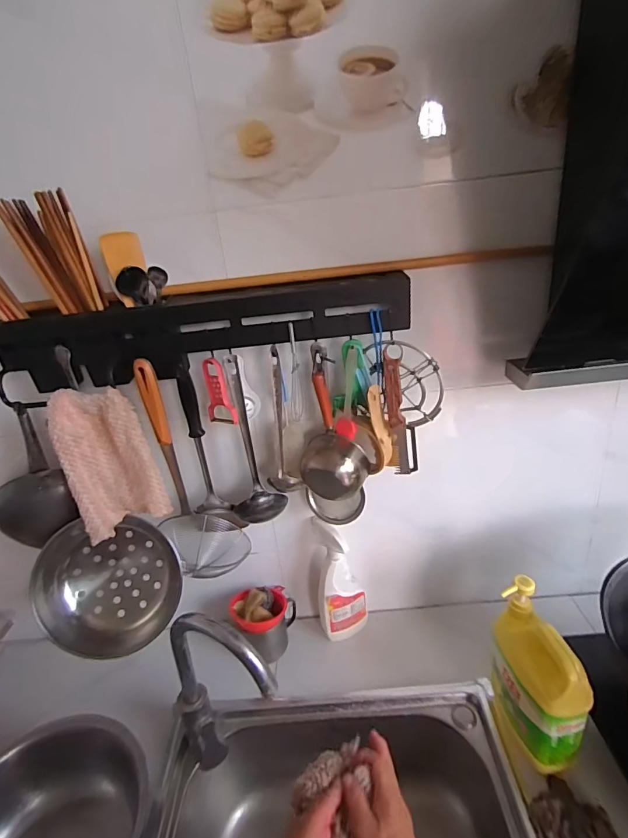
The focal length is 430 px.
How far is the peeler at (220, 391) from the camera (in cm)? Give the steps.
Endpoints: (211, 356), (226, 423)
Actual size ≈ 10.1 cm
Size in pixels = √((226 − 211)² + (423 − 356)²) = 69 px
Depth = focal length × actual size ÷ size in pixels = 430 × 10.1 ÷ 69 = 62.9 cm
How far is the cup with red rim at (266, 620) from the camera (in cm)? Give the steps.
Endpoints: (234, 595), (285, 652)
Actual size ≈ 14.5 cm
Size in pixels = √((285 − 234)² + (652 − 595)²) = 76 px
Depth = focal length × actual size ÷ size in pixels = 430 × 14.5 ÷ 76 = 82.0 cm
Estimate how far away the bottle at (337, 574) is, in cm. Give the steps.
Endpoints: (318, 520), (332, 641)
Actual size ≈ 23.0 cm
Size in pixels = √((332 − 318)² + (641 − 520)²) = 122 px
Depth = focal length × actual size ÷ size in pixels = 430 × 23.0 ÷ 122 = 81.1 cm
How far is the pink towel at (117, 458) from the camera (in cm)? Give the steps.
Endpoints: (56, 391), (113, 536)
Actual size ≈ 22.8 cm
Size in pixels = √((113 − 56)² + (536 − 391)²) = 156 px
Depth = focal length × actual size ÷ size in pixels = 430 × 22.8 ÷ 156 = 62.8 cm
